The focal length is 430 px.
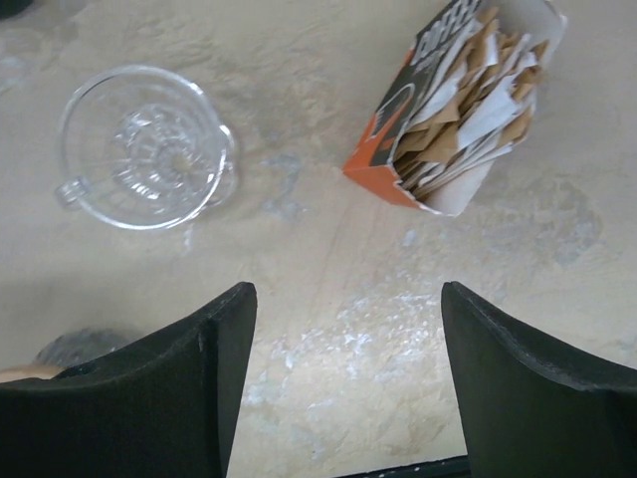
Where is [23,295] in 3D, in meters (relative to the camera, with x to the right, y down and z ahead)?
(-0.245, 0.047, 0.376)

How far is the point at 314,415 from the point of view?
1.252 ft

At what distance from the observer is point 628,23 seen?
0.36m

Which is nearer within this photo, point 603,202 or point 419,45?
point 419,45

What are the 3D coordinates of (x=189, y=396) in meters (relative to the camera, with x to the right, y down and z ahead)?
(-0.026, 0.032, 0.090)

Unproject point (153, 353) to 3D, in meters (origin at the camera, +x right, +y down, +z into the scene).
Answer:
(-0.032, 0.022, 0.087)

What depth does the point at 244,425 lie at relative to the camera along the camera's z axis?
15.04 inches

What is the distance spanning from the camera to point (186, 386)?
88 mm

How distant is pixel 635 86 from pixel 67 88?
0.49 m

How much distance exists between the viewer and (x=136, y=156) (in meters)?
0.37

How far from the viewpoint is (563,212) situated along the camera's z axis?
14.63 inches

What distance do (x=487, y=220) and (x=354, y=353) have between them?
165 millimetres

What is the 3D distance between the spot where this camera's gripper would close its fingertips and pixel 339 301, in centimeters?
23.0

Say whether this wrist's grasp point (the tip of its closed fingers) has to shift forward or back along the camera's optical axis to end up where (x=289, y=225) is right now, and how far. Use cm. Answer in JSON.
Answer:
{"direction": "forward", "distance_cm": 22.4}

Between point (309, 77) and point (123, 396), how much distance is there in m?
0.34

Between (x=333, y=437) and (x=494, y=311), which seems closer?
(x=494, y=311)

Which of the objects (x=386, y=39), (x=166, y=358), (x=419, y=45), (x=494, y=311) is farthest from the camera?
(x=386, y=39)

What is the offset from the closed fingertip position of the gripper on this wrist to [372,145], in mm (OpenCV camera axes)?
(28, -82, 150)

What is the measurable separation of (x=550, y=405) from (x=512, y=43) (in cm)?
23.3

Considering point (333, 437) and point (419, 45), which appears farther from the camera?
point (333, 437)

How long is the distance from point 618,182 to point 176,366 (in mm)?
421

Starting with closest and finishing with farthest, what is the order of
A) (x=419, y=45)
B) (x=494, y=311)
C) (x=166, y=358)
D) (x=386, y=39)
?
1. (x=166, y=358)
2. (x=494, y=311)
3. (x=419, y=45)
4. (x=386, y=39)

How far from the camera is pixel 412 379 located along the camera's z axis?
38.0 centimetres

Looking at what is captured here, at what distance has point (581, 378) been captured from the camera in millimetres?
63

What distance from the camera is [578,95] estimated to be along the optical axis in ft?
1.20

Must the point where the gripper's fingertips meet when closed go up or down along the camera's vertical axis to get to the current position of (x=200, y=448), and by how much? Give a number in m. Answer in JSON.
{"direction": "down", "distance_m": 0.028}

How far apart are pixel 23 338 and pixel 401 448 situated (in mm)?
340
